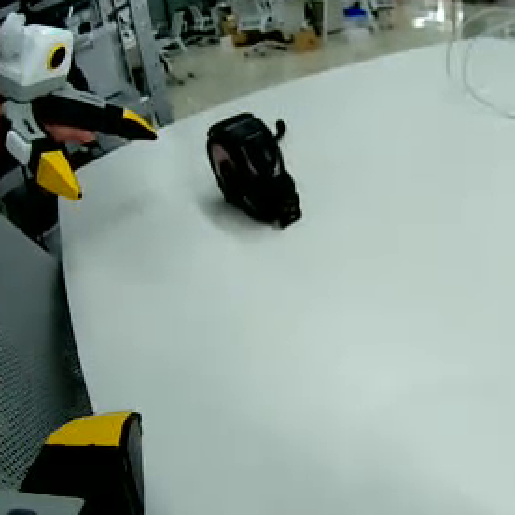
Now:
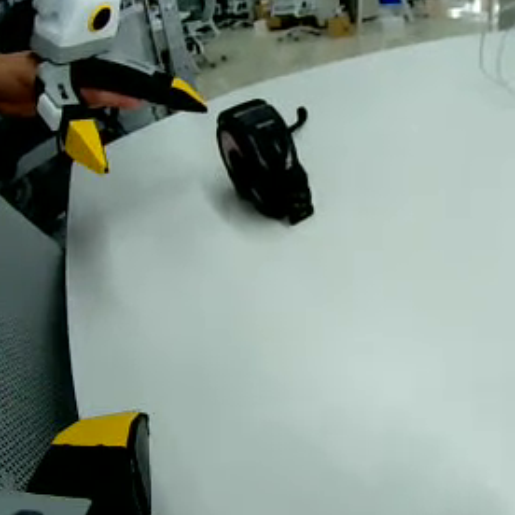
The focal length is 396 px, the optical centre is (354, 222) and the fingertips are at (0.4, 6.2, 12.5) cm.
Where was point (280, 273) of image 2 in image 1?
[269, 277]
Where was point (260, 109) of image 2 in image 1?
[249, 121]
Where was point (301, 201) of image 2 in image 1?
[290, 206]
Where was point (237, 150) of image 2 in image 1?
[229, 160]
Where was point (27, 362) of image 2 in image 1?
[33, 368]
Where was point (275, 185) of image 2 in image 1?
[265, 192]
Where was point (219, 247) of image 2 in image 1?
[209, 253]
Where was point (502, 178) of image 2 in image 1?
[474, 177]
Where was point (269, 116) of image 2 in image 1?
[257, 128]
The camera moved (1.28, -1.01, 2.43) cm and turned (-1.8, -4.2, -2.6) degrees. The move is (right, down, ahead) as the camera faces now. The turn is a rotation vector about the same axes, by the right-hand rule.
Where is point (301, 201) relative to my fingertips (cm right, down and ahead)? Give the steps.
Same point in image 1: (290, 206)
Lens distortion: small
Corrected for the turn = (290, 206) rotated by (1.8, 4.2, 2.6) degrees = (320, 192)
Shift in x = 320 - 301 = 19 px
Pixels from centre = 320 - 354 = -34 px
Depth = (focal length * move right - pixels from centre * move ahead) / shift = (396 * 1.28 - (-34) * 2.43) / 19 = (506.88 - (-82.62)) / 19 = 589.5 / 19 = 31.0 cm
Right of the camera = (x - centre x) * depth / focal length = (301 - 354) * 31.0 / 396 = -4.1 cm
Down from the camera = (y - centre y) * depth / focal length = (201 - 222) * 31.0 / 396 = -1.6 cm
From the fingertips = (right, down, depth) - fingertips = (-4.1, -1.6, 31.0) - (0.4, 6.2, 12.5) = (-4.5, -7.8, 18.5) cm
Between the fingers? no
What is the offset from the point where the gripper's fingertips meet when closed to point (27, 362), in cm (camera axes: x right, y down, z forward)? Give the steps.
Same point in image 1: (33, 368)
Lens distortion: too large to triangulate
Depth by eye ~ 20.1 cm
Right of the camera ~ -23.9 cm
Down from the camera ~ 10.3 cm
From the fingertips = (right, down, depth) - fingertips = (-23.9, 10.3, 20.1) - (0.4, 6.2, 12.5) = (-24.3, 4.1, 7.6) cm
Between the fingers? no
